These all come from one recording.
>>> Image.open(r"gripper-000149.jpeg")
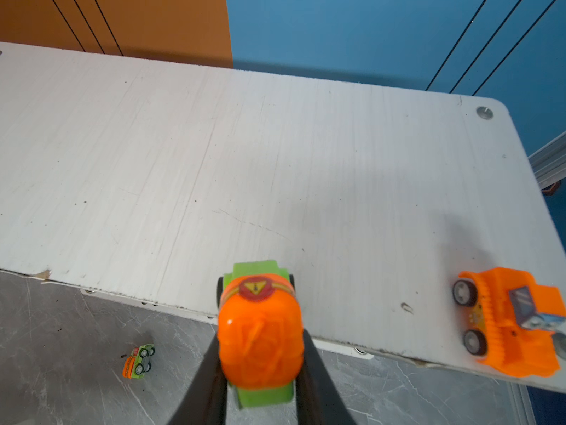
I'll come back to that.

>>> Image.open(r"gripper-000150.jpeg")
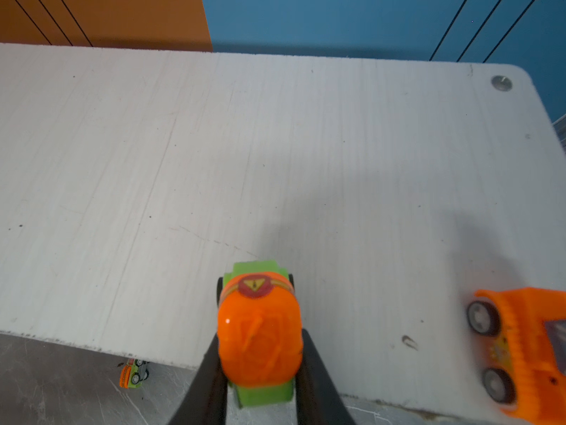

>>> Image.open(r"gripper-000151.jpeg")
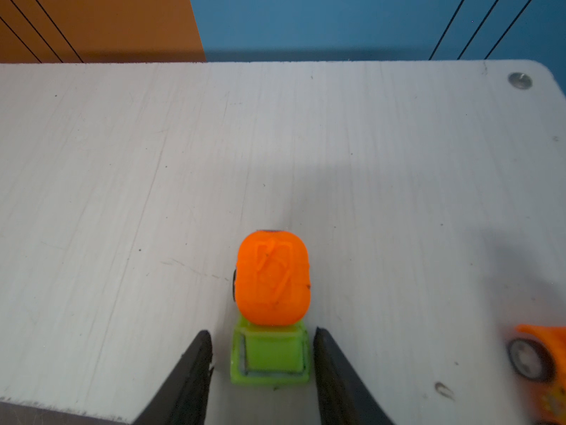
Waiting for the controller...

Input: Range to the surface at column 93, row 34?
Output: 30.7 cm
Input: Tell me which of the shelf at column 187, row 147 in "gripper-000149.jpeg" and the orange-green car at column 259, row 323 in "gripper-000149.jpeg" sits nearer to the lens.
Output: the orange-green car
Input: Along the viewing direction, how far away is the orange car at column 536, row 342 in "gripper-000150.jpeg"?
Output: 9.5 cm
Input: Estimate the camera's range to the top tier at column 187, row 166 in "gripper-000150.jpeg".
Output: 14.3 cm
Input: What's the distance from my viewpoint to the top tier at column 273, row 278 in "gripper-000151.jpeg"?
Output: 7.7 cm
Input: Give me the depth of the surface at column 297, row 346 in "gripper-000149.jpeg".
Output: 7.2 cm
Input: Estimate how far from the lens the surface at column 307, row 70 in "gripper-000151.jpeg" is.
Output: 16.5 cm
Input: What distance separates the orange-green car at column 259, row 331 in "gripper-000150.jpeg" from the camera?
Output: 6.7 cm
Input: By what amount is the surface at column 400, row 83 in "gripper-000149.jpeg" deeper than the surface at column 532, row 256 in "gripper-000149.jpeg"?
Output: 24.2 cm
